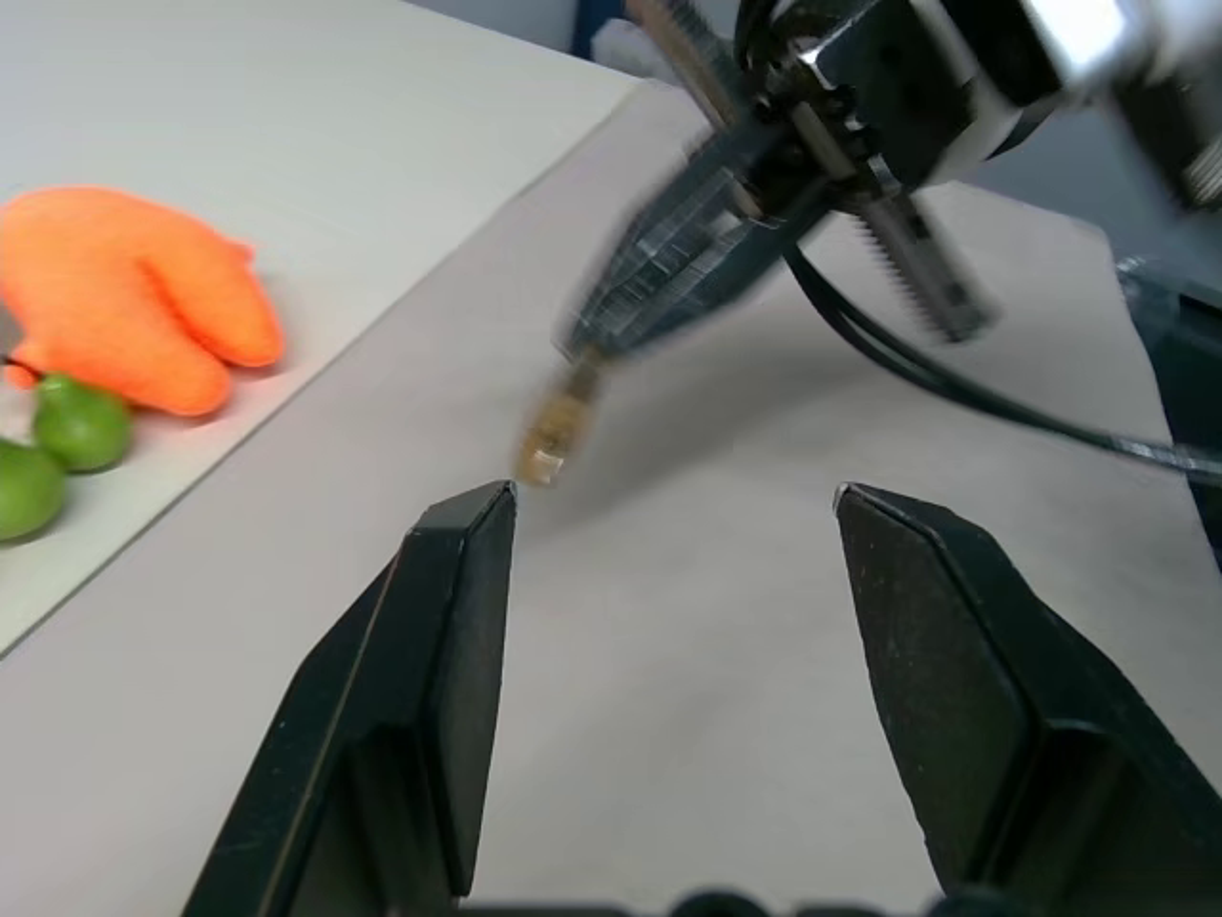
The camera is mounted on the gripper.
What's the range from the camera to the object at (x=554, y=432) (cm)? A rough figure will do. Say it as you would aloud.
Fifteen centimetres.
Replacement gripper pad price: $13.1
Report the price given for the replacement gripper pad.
The replacement gripper pad costs $13.1.
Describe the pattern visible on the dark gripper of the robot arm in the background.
It has a grid-like pattern of pale crossing lines on its dark surface.
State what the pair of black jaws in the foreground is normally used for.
Gripping and picking up objects
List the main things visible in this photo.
There is an orange soft toy, two green fruit-like items, a robot arm holding a small brownish-yellow object, black cables, a pale table and dark gripper fingers in the foreground.
